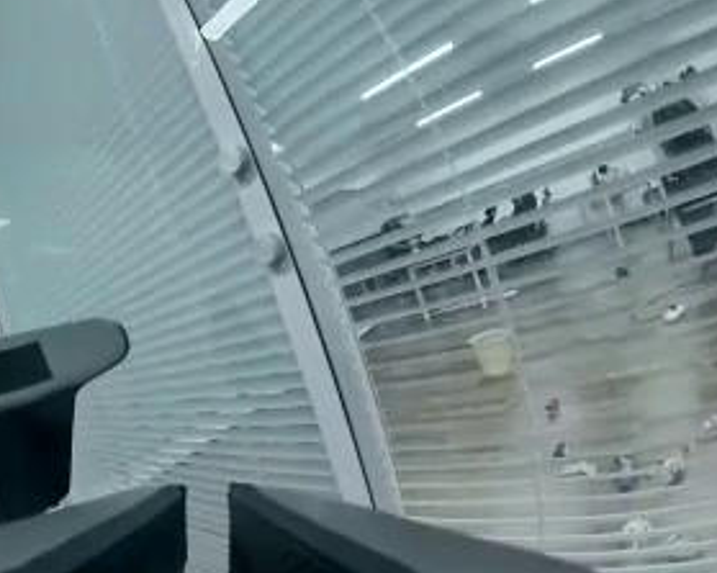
distance camera the spot at pixel x=194, y=281
[cm] -> 50.9cm
How far is the spot at pixel x=540, y=232 from the spot at pixel x=379, y=348 in cm? -> 18.5cm
Estimate the distance between the camera and the spot at pixel x=268, y=466. [cm] -> 50.9cm
